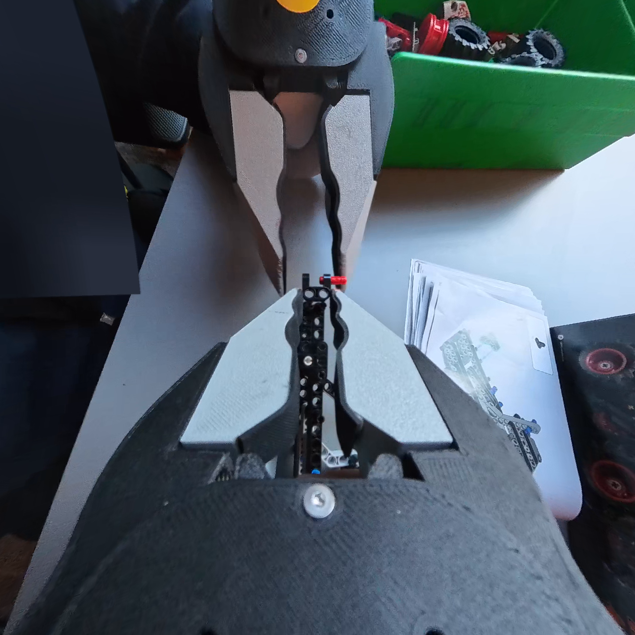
Prompt: How far off is point <496, 94> from whoever took this picture? Use centimetres.
Response: Roughly 18.8 cm from the viewpoint.

Prompt: I need to know: is point <360, 18> over 8 cm from the camera? Answer yes or no.
Response: Yes.

Prompt: Next, the distance between point <496, 94> and point <334, 173>. Use centimetres.
Response: Looks like 15.1 cm.

Prompt: Point <591, 497> or point <360, 172>, farther from camera?
Response: Point <591, 497>.

Prompt: Next: point <319, 461> or point <483, 252>, which is closer to the camera?
Response: point <319, 461>

Prompt: Please give distance of point <591, 497> from point <483, 252>. Use centimetres.
Response: That's roughly 21.6 cm.

